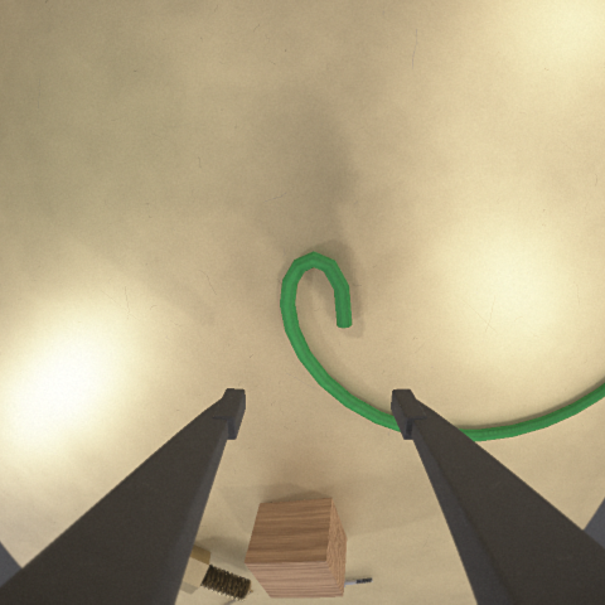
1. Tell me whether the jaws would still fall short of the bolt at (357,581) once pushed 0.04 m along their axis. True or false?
True
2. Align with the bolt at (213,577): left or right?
That's left.
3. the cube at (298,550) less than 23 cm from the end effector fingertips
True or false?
True
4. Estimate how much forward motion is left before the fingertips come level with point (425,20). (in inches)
Estimated 0.2 in.
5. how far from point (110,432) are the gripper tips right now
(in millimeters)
Approximately 141 mm.
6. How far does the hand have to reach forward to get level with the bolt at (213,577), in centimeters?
Roughly 5.8 cm ahead of the tips.
